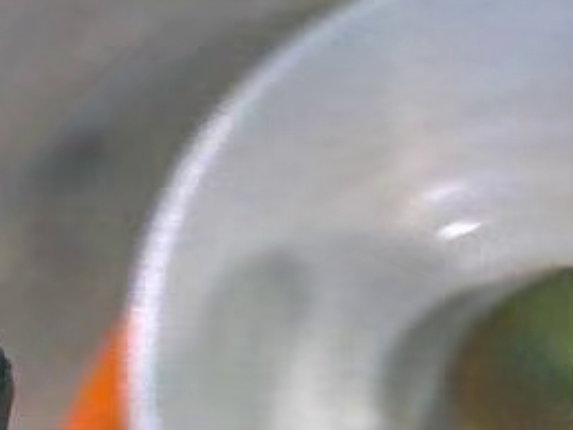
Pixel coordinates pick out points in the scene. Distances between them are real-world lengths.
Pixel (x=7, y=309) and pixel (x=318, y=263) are 97 mm apart.
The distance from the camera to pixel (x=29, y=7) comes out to 292 mm.
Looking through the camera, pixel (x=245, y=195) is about 176 mm away.
